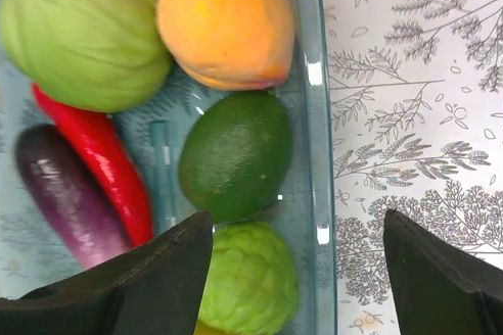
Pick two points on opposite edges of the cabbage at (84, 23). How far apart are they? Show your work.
Physical span ~ 8.6 cm
Edge pixels: (1, 39), (154, 11)
Span in the image = sqrt((154 - 1)**2 + (39 - 11)**2) = 156 px
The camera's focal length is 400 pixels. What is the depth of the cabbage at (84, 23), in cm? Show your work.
Distance = focal length * physical span / span in the image = 400 * 8.6 / 156 = 22.1 cm
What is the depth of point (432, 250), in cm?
10.2
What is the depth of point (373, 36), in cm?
27.0
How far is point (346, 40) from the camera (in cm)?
27.2
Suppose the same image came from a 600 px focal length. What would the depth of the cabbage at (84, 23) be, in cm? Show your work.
Distance = focal length * physical span / span in the image = 600 * 8.6 / 156 = 33.1 cm
